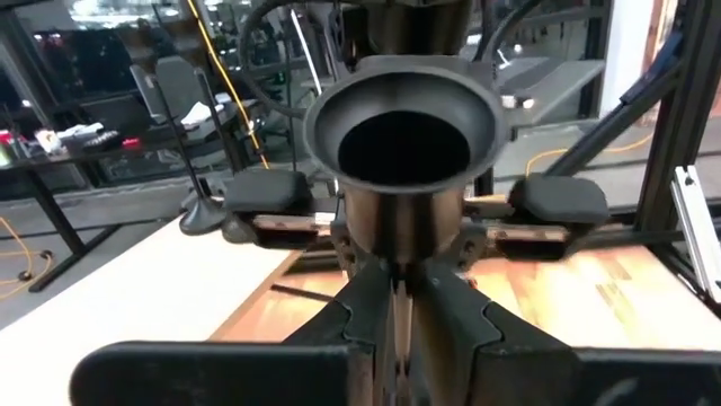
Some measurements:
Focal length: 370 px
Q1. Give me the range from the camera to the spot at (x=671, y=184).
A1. about 43.1cm

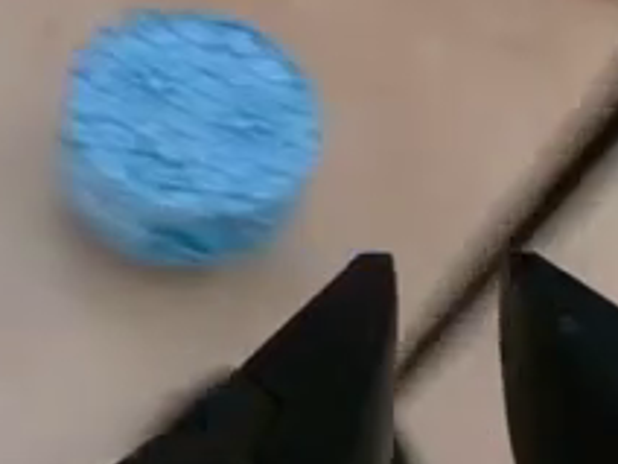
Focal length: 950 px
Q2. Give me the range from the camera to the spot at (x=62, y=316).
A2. about 23.0cm

